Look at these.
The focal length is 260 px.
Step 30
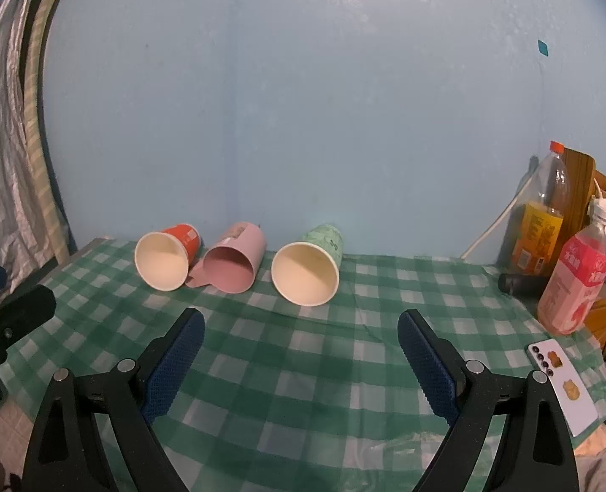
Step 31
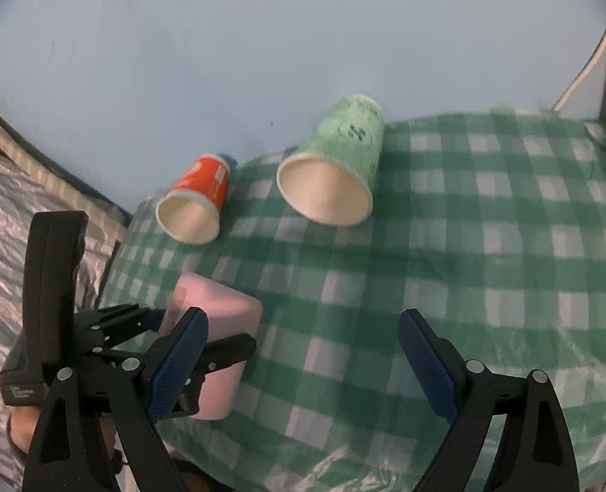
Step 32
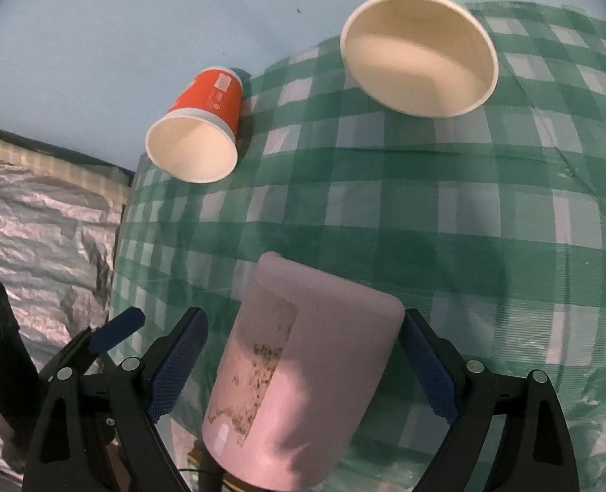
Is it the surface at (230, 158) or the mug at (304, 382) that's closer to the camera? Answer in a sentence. The nearer to the camera, of the surface at (230, 158) and the mug at (304, 382), is the mug at (304, 382).
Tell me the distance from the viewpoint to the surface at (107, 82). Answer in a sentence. The depth at the surface at (107, 82) is 0.235 m.
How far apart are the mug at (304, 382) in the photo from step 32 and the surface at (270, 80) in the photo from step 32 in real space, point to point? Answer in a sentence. The vector from the mug at (304, 382) in the photo from step 32 to the surface at (270, 80) in the photo from step 32 has a length of 0.274 m.
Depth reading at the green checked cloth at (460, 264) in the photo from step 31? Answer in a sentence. Relative to the camera, the green checked cloth at (460, 264) in the photo from step 31 sits at a depth of 0.177 m.
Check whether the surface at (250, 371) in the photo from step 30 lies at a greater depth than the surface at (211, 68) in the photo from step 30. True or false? false
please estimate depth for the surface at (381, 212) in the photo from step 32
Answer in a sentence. From the lens, the surface at (381, 212) in the photo from step 32 is about 0.143 m away.
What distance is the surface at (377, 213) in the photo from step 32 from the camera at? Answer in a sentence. The distance from the camera to the surface at (377, 213) in the photo from step 32 comes out to 0.144 m.
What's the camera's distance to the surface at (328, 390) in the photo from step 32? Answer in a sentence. The estimated depth of the surface at (328, 390) in the photo from step 32 from the camera is 0.078 m.
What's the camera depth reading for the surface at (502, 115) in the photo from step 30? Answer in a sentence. The z-distance from the camera to the surface at (502, 115) in the photo from step 30 is 0.303 m.
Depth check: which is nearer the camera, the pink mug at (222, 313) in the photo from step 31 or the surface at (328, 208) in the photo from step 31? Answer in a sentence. Of the pink mug at (222, 313) in the photo from step 31 and the surface at (328, 208) in the photo from step 31, the camera is closer to the pink mug at (222, 313) in the photo from step 31.
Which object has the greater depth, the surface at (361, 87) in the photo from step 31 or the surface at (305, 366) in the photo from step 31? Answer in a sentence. Between the surface at (361, 87) in the photo from step 31 and the surface at (305, 366) in the photo from step 31, the greater distance from the camera belongs to the surface at (361, 87) in the photo from step 31.
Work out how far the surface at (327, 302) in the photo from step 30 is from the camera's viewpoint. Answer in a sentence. The distance from the camera to the surface at (327, 302) in the photo from step 30 is 0.337 m.
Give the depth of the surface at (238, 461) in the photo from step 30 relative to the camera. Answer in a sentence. Looking through the camera, the surface at (238, 461) in the photo from step 30 is about 0.146 m away.
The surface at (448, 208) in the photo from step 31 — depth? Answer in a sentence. The camera sees the surface at (448, 208) in the photo from step 31 at a depth of 0.203 m.
